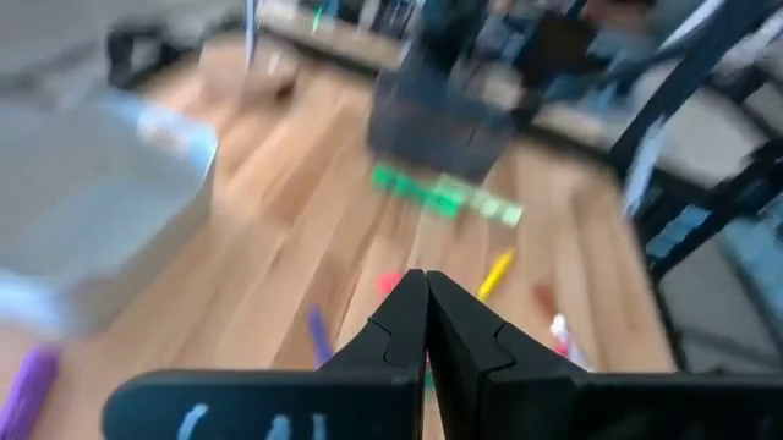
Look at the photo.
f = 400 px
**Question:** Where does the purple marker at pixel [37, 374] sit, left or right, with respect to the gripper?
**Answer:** I'm going with left.

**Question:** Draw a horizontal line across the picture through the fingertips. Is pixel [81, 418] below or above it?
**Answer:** In the picture, pixel [81, 418] is below the fingertips.

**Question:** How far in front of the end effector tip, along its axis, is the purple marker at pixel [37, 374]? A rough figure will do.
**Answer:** About 117 millimetres, forward only.

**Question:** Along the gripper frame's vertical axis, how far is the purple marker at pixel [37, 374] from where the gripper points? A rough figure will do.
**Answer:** It's 131 millimetres down.

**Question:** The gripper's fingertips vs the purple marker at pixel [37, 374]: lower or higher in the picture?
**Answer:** The gripper's fingertips are higher in the picture.

